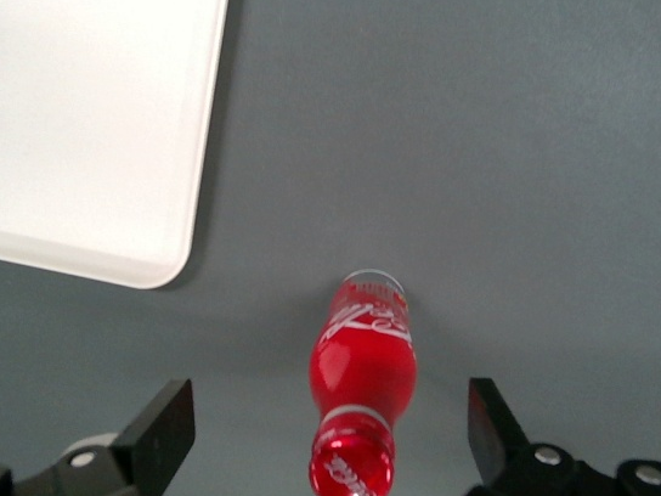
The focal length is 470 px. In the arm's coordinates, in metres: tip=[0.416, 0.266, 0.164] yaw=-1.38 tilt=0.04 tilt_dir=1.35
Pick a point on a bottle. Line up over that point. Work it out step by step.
Bottle: at (365, 401)
Where the gripper would land: (342, 317)
Offset right in the image ≈ 0.012 m
Offset up in the image ≈ -0.017 m
Image right, in the arm's axes = (cos(yaw), sin(yaw)) = (cos(-1.38), sin(-1.38)) = (0.190, -0.982)
Image up, in the arm's axes = (-sin(yaw), cos(yaw)) = (0.982, 0.190)
Move = offset right × image right + offset up × image up = 0.012 × (0.190, -0.982) + (-0.017) × (0.982, 0.190) = (-0.014, -0.015) m
New position = tip + move = (0.416, 0.266) + (-0.014, -0.015) = (0.402, 0.251) m
Distance to move = √((-0.014)² + (-0.015)²) = 0.021 m
Lined up already (within 0.02 m)? 0.021 ≥ 0.02, so no
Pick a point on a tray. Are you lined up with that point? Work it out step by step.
Tray: at (96, 103)
Where the gripper would land: (342, 317)
Offset right in the image ≈ -0.174 m
Offset up in the image ≈ 0.121 m
Image right, in the arm's axes = (cos(yaw), sin(yaw)) = (cos(-1.38), sin(-1.38)) = (0.190, -0.982)
Image up, in the arm's axes = (-sin(yaw), cos(yaw)) = (0.982, 0.190)
Move = offset right × image right + offset up × image up = -0.174 × (0.190, -0.982) + 0.121 × (0.982, 0.190) = (0.086, 0.194) m
New position = tip + move = (0.416, 0.266) + (0.086, 0.194) = (0.502, 0.460) m
Distance to move = √(0.086² + 0.194²) = 0.212 m
Lined up (within 0.02 m)? 0.212 ≥ 0.02, so no
